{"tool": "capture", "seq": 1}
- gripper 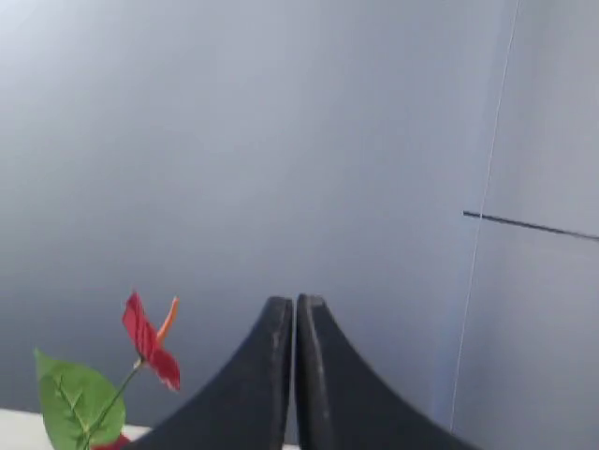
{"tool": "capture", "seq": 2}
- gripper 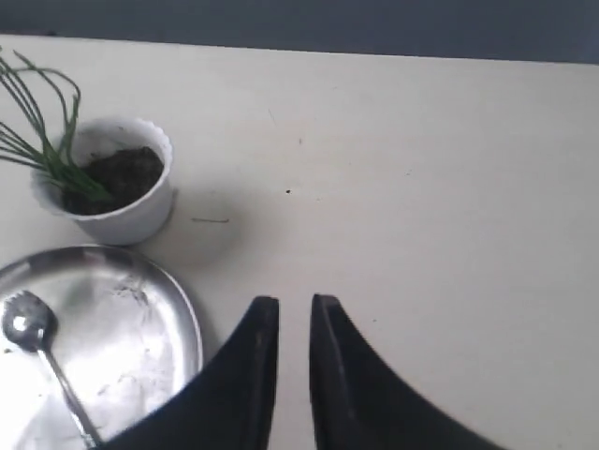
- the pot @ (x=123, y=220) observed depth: 16.3 inches
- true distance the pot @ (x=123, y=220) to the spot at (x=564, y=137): 20.3 inches
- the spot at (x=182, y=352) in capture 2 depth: 15.7 inches
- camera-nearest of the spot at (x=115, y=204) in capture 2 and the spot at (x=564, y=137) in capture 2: The spot at (x=115, y=204) in capture 2
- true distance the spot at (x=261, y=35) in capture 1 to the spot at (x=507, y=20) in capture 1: 20.7 inches
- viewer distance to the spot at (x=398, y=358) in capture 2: 16.0 inches
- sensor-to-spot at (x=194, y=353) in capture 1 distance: 35.9 inches
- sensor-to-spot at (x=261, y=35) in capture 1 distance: 36.3 inches
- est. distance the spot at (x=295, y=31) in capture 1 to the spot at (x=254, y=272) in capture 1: 19.3 inches
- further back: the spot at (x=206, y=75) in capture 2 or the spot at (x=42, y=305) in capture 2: The spot at (x=206, y=75) in capture 2
